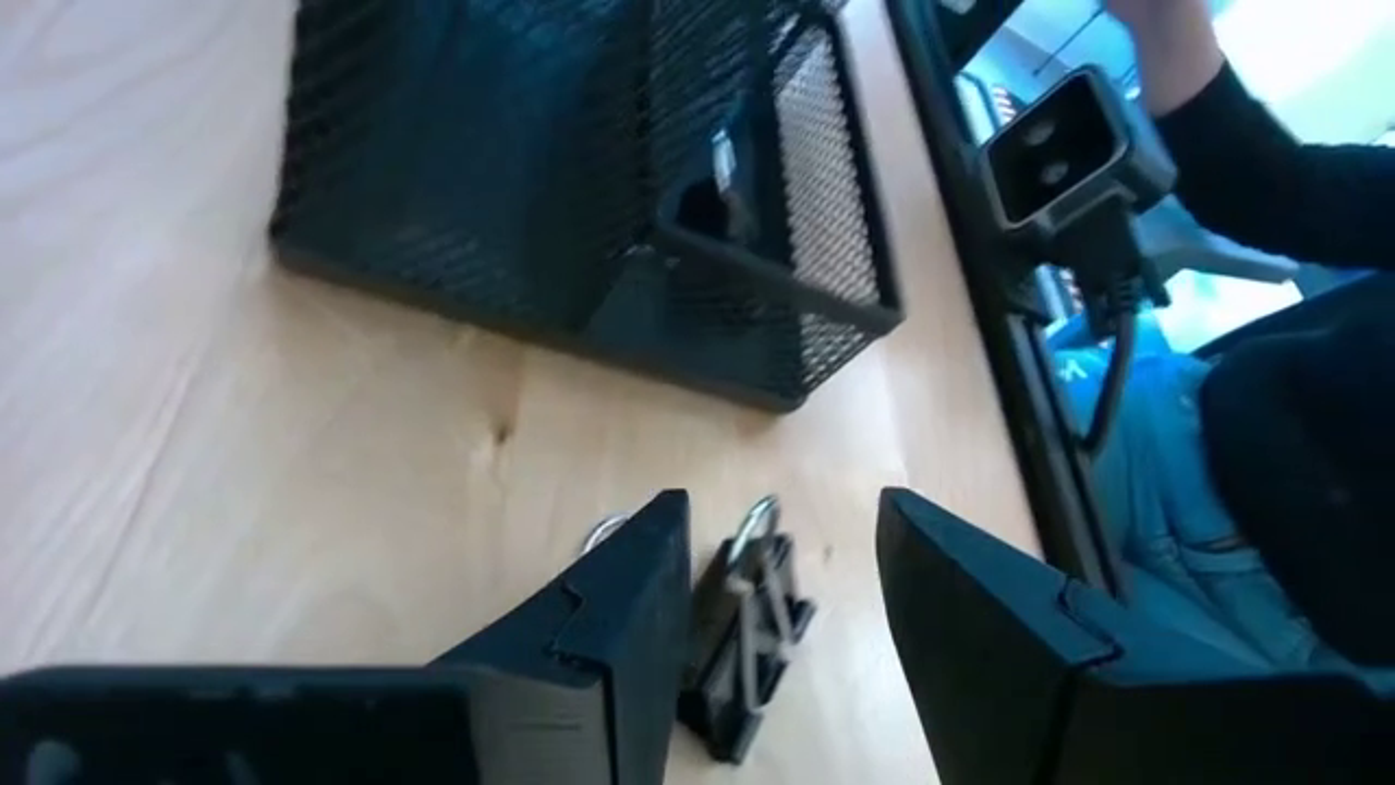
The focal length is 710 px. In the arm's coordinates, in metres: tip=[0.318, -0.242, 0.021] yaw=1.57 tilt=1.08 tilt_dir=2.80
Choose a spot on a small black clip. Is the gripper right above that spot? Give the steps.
Small black clip: pixel (753, 613)
Going straight down, the gripper lands at: (701, 565)
Offset right in the image ~ 0.009 m
Offset up in the image ~ -0.007 m
Image right, in the arm's axes = (cos(yaw), sin(yaw)) = (cos(1.57), sin(1.57)) = (0.001, 1.000)
Image up, in the arm's axes = (-sin(yaw), cos(yaw)) = (-1.000, 0.001)
Move = offset right * image right + offset up * image up = 0.009 * (0.001, 1.000) + (-0.007) * (-1.000, 0.001) = (0.007, 0.009) m
Goal = tip + move = (0.318, -0.242) + (0.007, 0.009) = (0.325, -0.233) m
Length of the move = sqrt(0.007**2 + 0.009**2) = 0.011 m
Lined up (within 0.02 m)? 0.011 < 0.02, so yes
